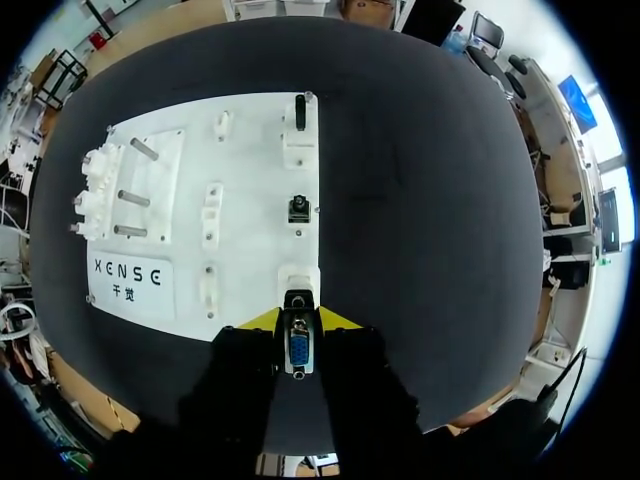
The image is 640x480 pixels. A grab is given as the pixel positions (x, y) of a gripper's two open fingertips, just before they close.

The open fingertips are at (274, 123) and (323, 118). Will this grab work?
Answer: Yes

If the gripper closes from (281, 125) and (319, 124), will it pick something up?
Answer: Yes

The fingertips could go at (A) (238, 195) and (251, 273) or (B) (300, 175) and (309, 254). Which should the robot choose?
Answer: B

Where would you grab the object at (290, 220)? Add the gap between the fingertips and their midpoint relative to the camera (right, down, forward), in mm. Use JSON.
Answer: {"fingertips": [[275, 214], [322, 214]], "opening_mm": 38, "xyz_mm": [-8, -16, 173]}

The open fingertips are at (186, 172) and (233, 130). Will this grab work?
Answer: No

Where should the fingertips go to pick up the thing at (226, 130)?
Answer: [[208, 126], [240, 125]]

